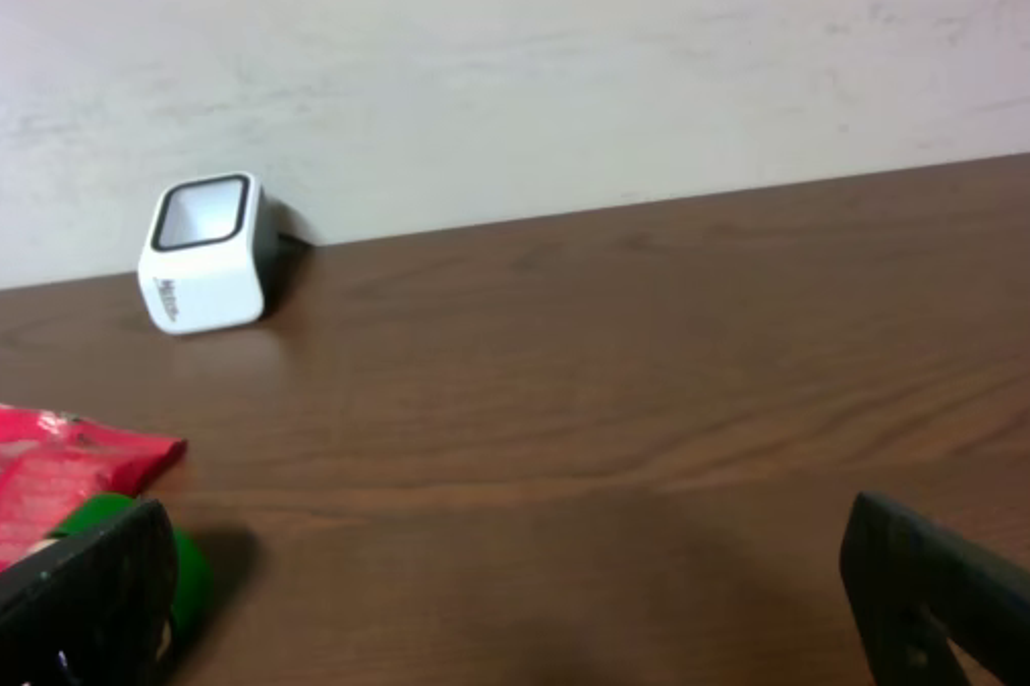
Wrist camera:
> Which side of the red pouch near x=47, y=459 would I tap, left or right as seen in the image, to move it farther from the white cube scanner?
right
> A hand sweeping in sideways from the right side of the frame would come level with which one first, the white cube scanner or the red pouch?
the white cube scanner
